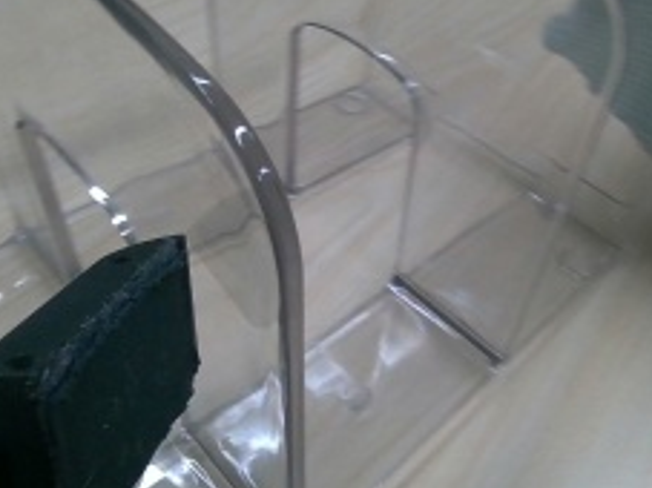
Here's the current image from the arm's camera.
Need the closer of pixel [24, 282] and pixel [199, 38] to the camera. pixel [24, 282]
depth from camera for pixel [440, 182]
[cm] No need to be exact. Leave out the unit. 25
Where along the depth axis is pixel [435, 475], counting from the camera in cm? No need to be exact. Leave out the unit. 17
